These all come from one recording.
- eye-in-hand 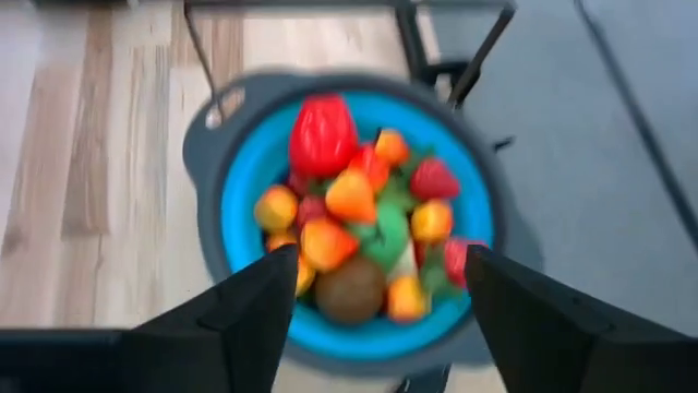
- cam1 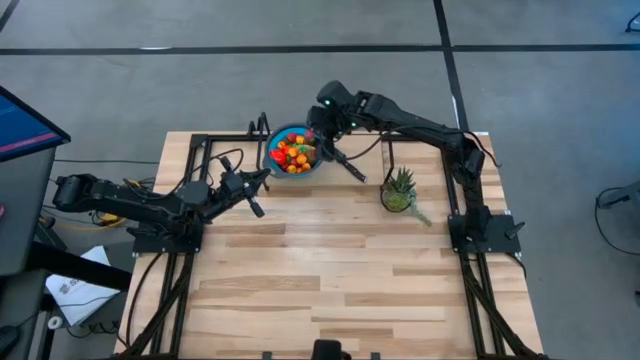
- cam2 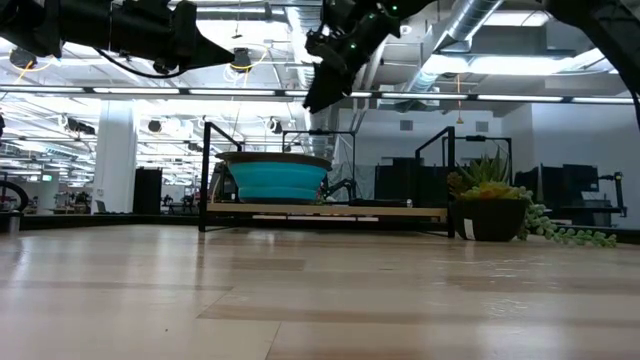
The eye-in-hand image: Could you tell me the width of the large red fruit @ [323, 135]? around 1.8 in
